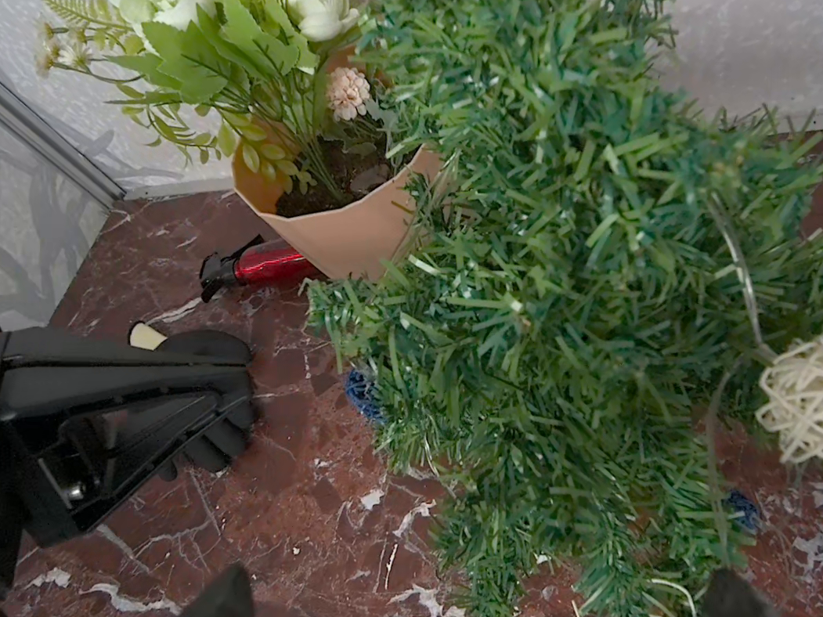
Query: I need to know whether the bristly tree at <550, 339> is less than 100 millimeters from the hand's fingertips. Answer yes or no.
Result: Yes.
